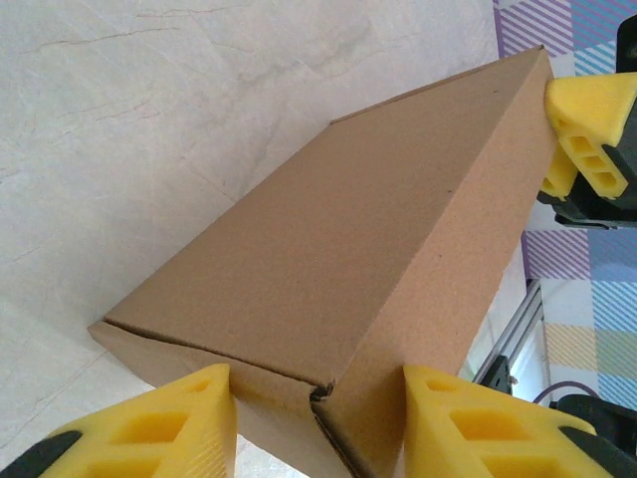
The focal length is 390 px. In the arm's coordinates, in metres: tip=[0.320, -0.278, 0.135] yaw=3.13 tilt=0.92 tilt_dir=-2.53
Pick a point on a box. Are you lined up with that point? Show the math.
Box: pixel (348, 258)
Where the gripper would land, going straight down: (316, 388)
Error right in the image ≈ 0.015 m
Error up in the image ≈ 0.030 m
Image right, in the arm's axes = (cos(yaw), sin(yaw)) = (cos(3.13), sin(3.13)) = (-1.000, 0.012)
Image up, in the arm's axes = (-sin(yaw), cos(yaw)) = (-0.012, -1.000)
Move = error right · image right + error up · image up = 0.015 · (-1.000, 0.012) + 0.030 · (-0.012, -1.000) = (-0.015, -0.030) m
New position = tip + move = (0.320, -0.278) + (-0.015, -0.030) = (0.305, -0.308) m
Distance to move = √((-0.015)² + (-0.030)²) = 0.034 m
Lined up (within 0.02 m)? 0.034 ≥ 0.02, so no
